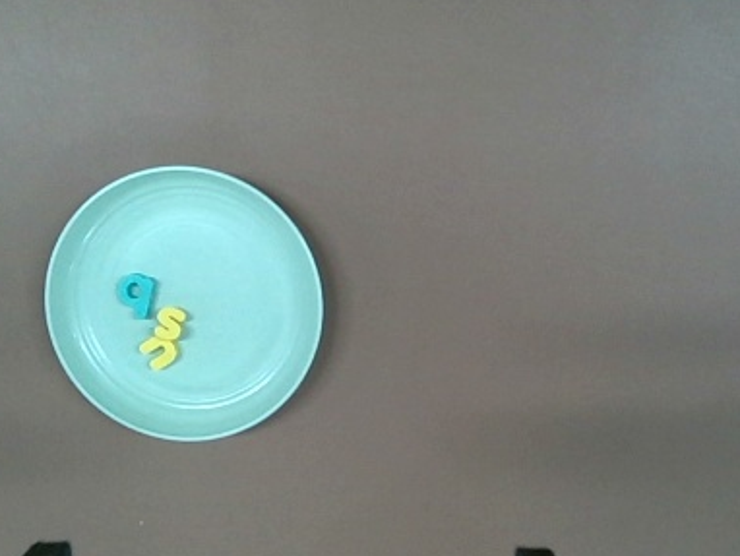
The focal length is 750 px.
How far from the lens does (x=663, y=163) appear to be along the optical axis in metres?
0.539

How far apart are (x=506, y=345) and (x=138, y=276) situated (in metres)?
0.275

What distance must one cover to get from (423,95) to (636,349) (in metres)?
0.243

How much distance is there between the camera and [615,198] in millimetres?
543

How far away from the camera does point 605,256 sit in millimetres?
549

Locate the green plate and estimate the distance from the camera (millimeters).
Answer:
(185, 303), 549 millimeters

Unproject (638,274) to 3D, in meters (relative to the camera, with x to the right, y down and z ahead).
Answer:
(0.195, -0.003, 0.551)

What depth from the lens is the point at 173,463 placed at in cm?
57.3

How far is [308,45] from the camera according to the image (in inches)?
20.72

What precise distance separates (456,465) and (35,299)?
1.121 ft

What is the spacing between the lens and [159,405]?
0.555 meters

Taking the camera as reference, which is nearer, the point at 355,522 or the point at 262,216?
the point at 262,216

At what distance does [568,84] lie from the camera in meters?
0.531

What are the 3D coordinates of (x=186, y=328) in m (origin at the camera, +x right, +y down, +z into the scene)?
(-0.136, 0.037, 0.551)

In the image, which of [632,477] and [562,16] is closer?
[562,16]

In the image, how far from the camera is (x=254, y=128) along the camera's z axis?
53.5 centimetres

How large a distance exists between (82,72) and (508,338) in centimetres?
36.3
